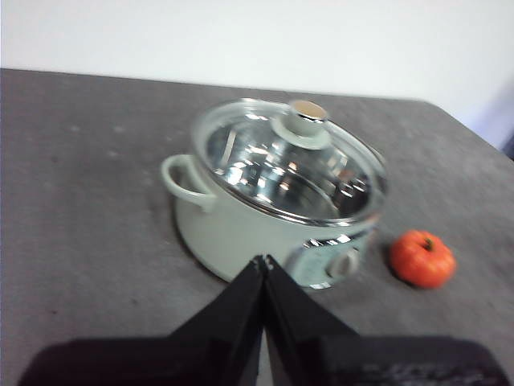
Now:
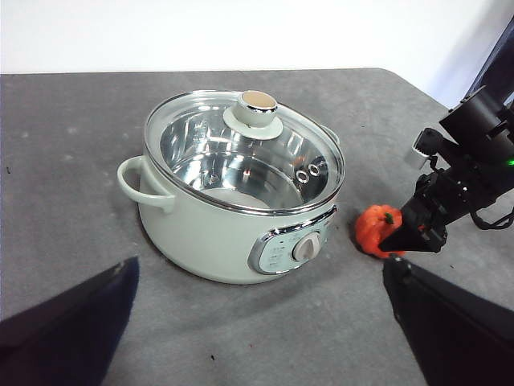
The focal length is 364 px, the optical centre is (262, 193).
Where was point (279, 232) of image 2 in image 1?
[317, 244]
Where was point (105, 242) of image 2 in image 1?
[139, 238]
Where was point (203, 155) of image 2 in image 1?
[244, 164]
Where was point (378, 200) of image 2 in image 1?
[416, 228]
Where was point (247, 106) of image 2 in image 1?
[298, 114]
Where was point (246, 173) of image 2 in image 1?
[283, 186]
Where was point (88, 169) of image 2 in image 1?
[130, 166]
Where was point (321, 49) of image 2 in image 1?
[366, 76]
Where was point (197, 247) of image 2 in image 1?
[230, 250]
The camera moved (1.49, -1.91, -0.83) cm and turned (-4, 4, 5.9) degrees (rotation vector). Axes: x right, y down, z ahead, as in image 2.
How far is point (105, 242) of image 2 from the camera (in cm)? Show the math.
In image 1: (139, 238)
Lens distortion: small
With the camera's turn undone = (139, 238) rotated by (4, -4, -5.9) degrees = (115, 227)
Disparity in y = 227 − 242 = -15 px
Pixels from centre = 227 − 193 = 34 px
Depth = (focal length × move down − pixels from centre × move ahead) / disparity = (364 × (-1.91) − 34 × (-0.83)) / (-15) = (-695.24 − (-28.22)) / (-15) = -667.02 / (-15) = 44.5 cm
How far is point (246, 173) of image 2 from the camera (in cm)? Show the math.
In image 1: (283, 186)
Lens distortion: small
With the camera's turn undone = (283, 186) rotated by (4, -4, -5.9) degrees = (255, 160)
Disparity in y = 160 − 173 = -13 px
Pixels from centre = 160 − 193 = -33 px
Depth = (focal length × move down − pixels from centre × move ahead) / disparity = (364 × (-1.91) − (-33) × (-0.83)) / (-13) = (-695.24 − 27.39) / (-13) = -722.63 / (-13) = 55.6 cm
